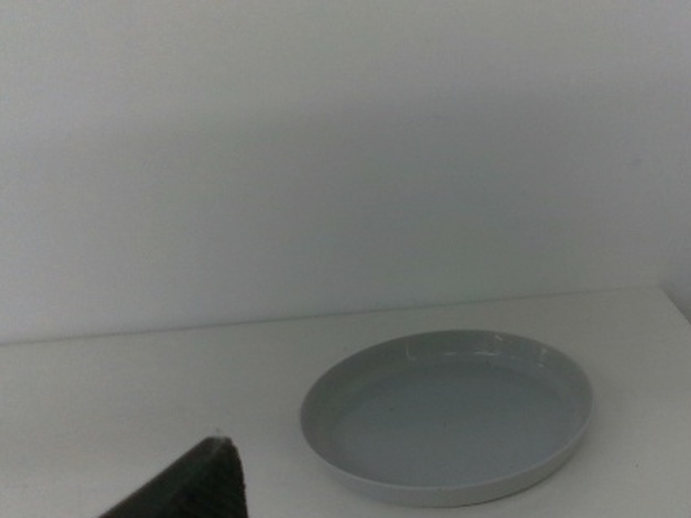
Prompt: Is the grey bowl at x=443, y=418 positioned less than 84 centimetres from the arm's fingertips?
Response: yes

